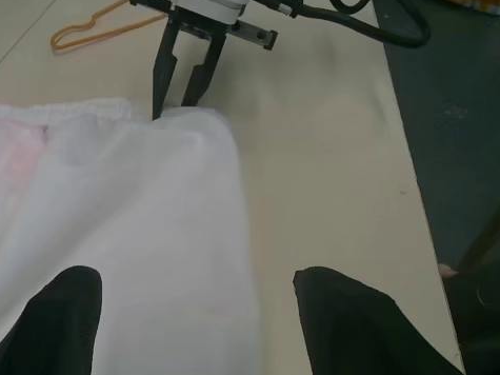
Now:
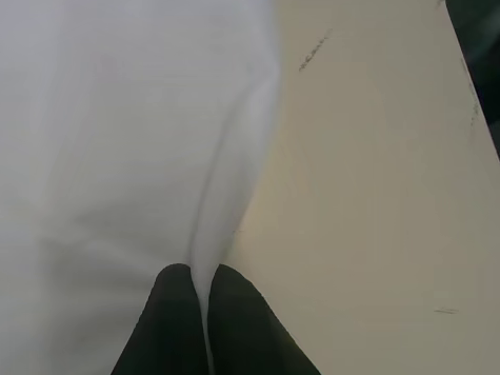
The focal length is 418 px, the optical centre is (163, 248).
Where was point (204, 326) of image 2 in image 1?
on the gripper
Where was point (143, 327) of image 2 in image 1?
on the gripper
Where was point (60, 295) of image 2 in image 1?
out of view
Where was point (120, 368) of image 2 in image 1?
on the gripper
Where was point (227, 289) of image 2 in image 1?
on the gripper
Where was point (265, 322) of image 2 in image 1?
on the gripper
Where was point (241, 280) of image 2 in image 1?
on the gripper
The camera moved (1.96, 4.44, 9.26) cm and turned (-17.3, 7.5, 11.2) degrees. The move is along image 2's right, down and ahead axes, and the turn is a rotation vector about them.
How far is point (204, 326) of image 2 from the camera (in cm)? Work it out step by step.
In image 1: it moves with the camera, so can't triangulate
Depth ≈ 7.5 cm
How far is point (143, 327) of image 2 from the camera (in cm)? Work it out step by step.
In image 1: it moves with the camera, so can't triangulate
Depth ≈ 7.1 cm
